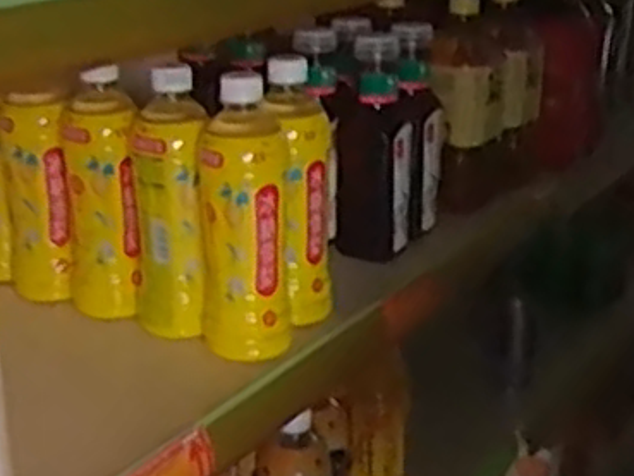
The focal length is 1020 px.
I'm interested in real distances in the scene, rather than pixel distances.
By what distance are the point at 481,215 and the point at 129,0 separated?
630 millimetres

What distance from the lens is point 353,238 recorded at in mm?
977

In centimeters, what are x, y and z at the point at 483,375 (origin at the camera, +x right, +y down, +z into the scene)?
(21.4, 17.7, 133.4)

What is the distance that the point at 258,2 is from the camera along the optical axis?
694mm

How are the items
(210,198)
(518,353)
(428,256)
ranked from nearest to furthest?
(210,198) < (428,256) < (518,353)

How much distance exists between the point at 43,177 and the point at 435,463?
28.42 inches

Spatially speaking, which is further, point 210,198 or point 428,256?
point 428,256

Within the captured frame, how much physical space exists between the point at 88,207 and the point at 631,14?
0.926 meters

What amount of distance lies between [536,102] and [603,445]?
800 mm

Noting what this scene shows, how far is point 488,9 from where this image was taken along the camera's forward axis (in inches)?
41.92

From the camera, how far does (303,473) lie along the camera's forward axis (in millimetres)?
862

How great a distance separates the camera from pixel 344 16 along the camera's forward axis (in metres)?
0.985

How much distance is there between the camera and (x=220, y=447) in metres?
0.719

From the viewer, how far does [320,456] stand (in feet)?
2.840

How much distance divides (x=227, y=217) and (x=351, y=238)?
270 mm

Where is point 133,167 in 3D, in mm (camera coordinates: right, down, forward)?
(-143, -55, 783)

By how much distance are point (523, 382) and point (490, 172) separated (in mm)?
395

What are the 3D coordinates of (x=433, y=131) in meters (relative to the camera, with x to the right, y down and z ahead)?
(0.110, -0.101, 0.973)

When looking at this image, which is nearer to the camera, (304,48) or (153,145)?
(153,145)

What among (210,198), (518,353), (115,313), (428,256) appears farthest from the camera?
(518,353)

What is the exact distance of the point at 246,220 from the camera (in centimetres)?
72.3

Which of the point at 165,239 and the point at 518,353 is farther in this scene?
the point at 518,353

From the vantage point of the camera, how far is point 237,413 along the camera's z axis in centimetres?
72.8
